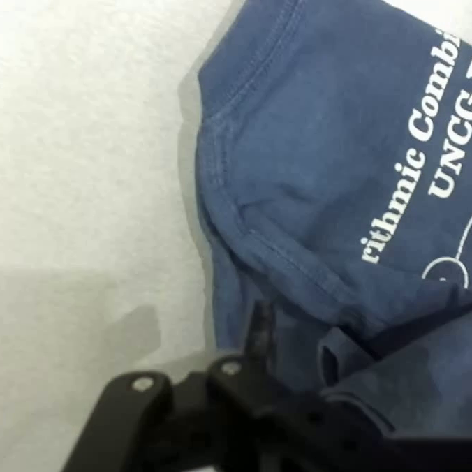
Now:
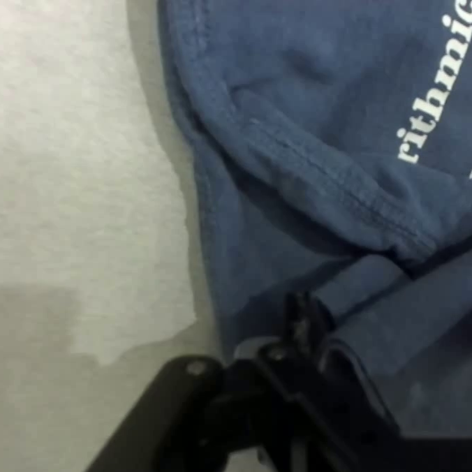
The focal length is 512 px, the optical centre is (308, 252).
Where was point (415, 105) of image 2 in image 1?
[374, 223]
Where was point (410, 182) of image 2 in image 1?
[366, 277]
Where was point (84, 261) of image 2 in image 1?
[133, 311]
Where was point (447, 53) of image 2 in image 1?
[399, 189]
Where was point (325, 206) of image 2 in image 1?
[299, 291]
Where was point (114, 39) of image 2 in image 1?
[167, 169]
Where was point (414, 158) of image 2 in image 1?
[375, 258]
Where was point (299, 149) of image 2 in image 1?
[281, 251]
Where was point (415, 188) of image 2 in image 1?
[369, 281]
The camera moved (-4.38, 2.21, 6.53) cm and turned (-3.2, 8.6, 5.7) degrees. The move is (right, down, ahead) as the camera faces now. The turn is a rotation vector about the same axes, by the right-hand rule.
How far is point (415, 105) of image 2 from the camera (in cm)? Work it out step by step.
Match in image 1: (374, 223)
Lens distortion: small
Corrected for the turn = (374, 223) rotated by (3.2, -8.6, -5.7) degrees = (292, 192)
Shift in x = 292 - 415 = -123 px
Pixels from centre = 292 - 308 = -16 px
Depth = (focal length × move right - pixels from centre × move ahead) / shift = (512 × (-4.38) - (-16) × 6.53) / (-123) = (-2242.56 - (-104.48)) / (-123) = -2138.08 / (-123) = 17.4 cm
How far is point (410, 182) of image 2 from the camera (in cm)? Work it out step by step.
Match in image 1: (366, 277)
Lens distortion: small
Corrected for the turn = (366, 277) rotated by (3.2, -8.6, -5.7) degrees = (290, 246)
Shift in x = 290 - 410 = -120 px
Pixels from centre = 290 - 308 = -18 px
Depth = (focal length × move right - pixels from centre × move ahead) / shift = (512 × (-4.38) - (-18) × 6.53) / (-120) = (-2242.56 - (-117.54)) / (-120) = -2125.02 / (-120) = 17.7 cm
